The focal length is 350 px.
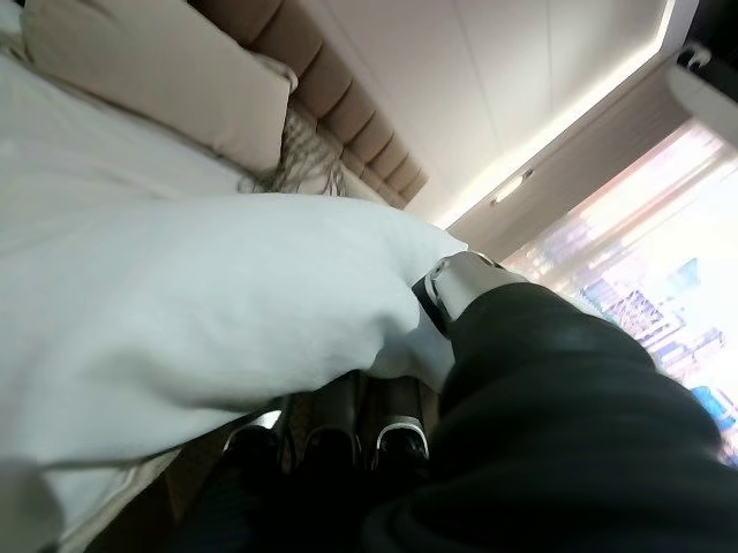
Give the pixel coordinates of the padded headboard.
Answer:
(347, 115)

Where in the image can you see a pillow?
[149,82]

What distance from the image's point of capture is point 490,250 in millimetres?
3294
